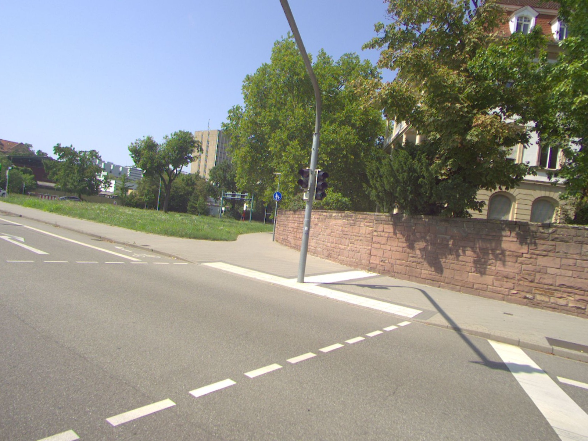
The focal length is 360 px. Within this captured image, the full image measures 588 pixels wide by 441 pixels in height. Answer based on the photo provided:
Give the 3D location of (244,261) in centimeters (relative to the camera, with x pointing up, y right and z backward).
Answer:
(-147, -180, -1330)

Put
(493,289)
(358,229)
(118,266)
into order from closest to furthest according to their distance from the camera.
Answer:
(118,266), (493,289), (358,229)

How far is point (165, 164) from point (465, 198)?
42099mm

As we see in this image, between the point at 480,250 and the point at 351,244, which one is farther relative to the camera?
the point at 351,244

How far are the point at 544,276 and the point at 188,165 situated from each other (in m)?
44.3

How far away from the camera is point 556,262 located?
9.86 metres

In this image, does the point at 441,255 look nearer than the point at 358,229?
Yes

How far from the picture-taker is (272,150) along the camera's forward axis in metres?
30.8

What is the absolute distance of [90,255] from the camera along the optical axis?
1038cm

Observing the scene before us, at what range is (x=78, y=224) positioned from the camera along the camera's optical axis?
19.9 metres

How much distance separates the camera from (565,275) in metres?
9.72

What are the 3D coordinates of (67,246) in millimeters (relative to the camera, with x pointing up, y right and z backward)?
(-811, -7355, -11873)

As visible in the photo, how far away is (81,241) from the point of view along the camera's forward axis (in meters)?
13.8

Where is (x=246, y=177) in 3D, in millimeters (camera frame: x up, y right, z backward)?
(3697, -4318, -32930)

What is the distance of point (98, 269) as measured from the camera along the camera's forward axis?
8.50 metres

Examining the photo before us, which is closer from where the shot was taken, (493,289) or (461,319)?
(461,319)

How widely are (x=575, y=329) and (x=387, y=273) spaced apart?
6.42 metres

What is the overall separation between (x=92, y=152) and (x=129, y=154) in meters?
38.9

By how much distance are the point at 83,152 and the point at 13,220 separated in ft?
231

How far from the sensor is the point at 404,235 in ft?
43.9

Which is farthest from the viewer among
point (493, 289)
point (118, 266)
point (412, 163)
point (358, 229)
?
point (358, 229)

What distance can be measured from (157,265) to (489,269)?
990 centimetres

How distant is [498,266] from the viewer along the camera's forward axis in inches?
428
